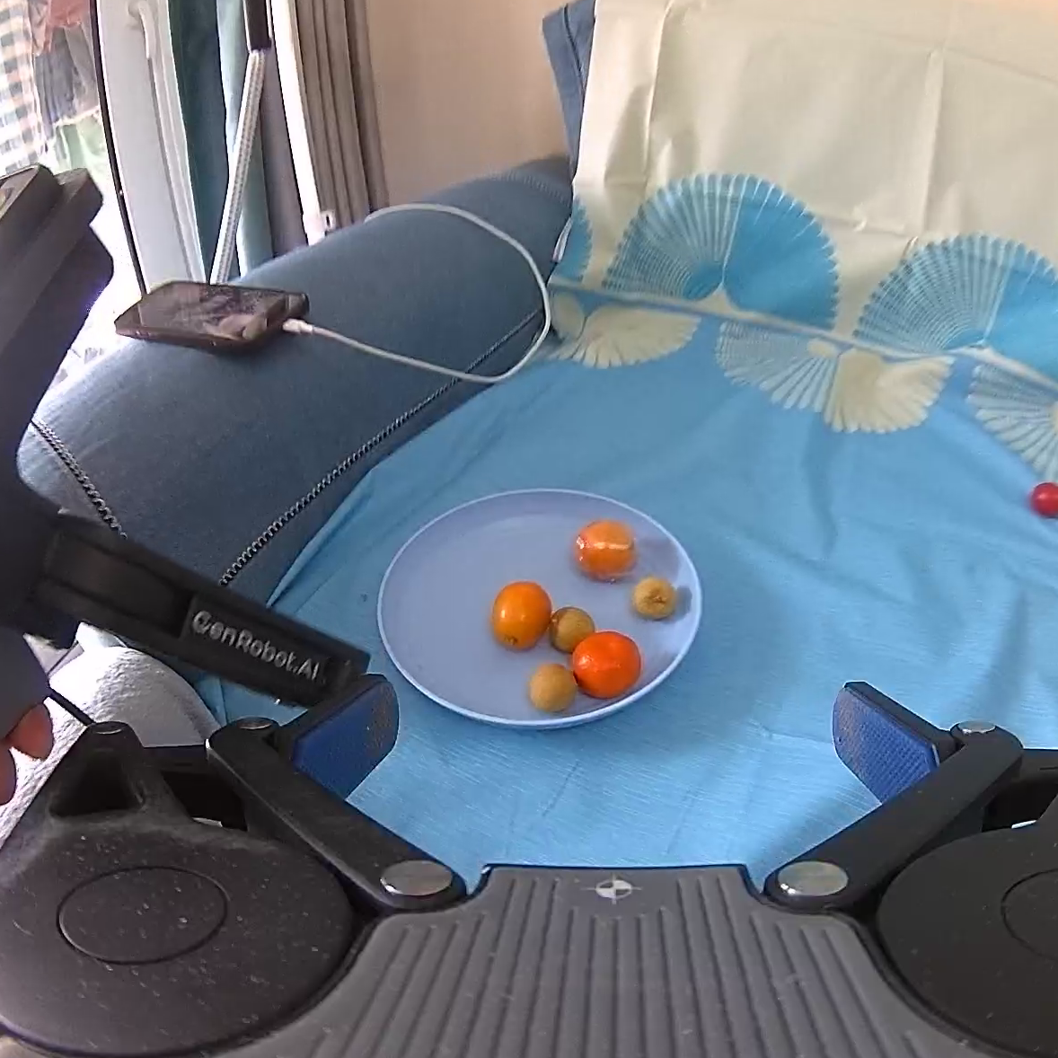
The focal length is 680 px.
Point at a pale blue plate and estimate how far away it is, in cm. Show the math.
Pixel: (436, 643)
Edges: (376, 609), (702, 609)
Size in the image = 702 - 376 = 326 px
Actual size ~ 19.6 cm
Distance = focal length * actual size / size in the image = 680 * 19.6 / 326 = 40.9 cm
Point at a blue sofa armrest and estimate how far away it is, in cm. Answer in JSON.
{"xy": [265, 427], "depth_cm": 40.2}
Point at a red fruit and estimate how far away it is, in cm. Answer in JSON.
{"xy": [1051, 498], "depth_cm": 47.8}
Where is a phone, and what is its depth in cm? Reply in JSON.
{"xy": [211, 312], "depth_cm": 40.4}
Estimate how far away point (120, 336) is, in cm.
39.7
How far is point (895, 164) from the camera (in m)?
0.582
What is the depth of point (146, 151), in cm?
79.7
